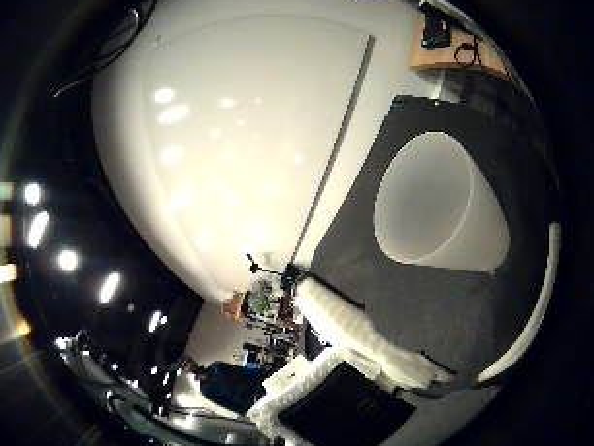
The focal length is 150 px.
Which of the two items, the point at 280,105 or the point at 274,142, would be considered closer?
the point at 280,105

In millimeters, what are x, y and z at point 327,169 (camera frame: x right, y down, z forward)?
(148, -260, 686)

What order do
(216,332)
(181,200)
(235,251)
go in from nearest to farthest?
(181,200), (235,251), (216,332)

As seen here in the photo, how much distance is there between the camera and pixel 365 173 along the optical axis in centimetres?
55.7

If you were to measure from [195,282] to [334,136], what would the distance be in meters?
3.789

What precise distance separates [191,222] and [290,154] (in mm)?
1187

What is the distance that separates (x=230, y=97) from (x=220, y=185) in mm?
526

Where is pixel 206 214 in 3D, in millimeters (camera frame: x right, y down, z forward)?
(-742, -69, 1088)

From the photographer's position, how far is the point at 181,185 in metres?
0.919

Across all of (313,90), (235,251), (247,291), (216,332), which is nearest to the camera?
(313,90)

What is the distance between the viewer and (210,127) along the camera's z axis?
0.594 m

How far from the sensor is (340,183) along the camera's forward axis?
0.702m

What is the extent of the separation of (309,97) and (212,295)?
168.09 inches

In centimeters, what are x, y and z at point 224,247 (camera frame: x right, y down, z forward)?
(-73.4, 25.0, 138.4)

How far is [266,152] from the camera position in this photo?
2.163ft

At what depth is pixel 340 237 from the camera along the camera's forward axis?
674 millimetres

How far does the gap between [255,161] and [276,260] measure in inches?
36.87

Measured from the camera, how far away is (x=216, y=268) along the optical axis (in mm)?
1851

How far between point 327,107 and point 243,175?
55.1 centimetres

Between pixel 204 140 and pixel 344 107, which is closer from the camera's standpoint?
pixel 344 107

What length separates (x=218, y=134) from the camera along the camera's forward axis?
62.1 centimetres

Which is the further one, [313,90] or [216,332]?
[216,332]

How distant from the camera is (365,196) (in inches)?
20.08
